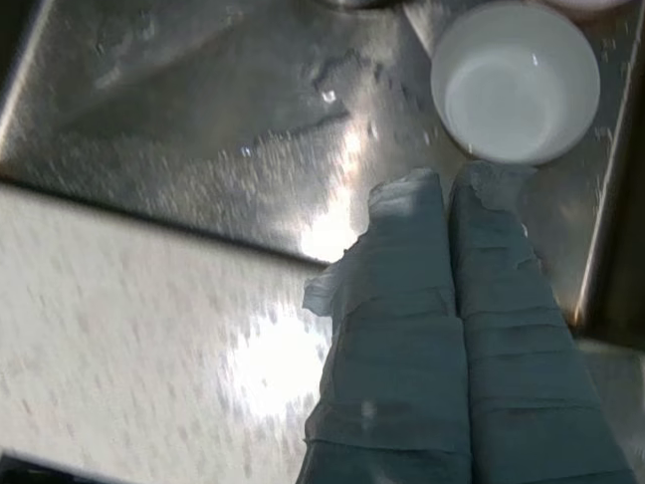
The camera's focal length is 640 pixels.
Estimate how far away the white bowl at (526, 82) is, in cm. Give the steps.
True span: about 12.6 cm
Opposite edges: (430, 77), (600, 86)
Span in the image = sqrt((600 - 430)^2 + (86 - 77)^2) = 170 px
Depth = focal length * true span / span in the image = 640 * 12.6 / 170 = 47.4 cm
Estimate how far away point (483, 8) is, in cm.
48.4
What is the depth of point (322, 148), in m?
0.502
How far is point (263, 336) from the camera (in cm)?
25.4
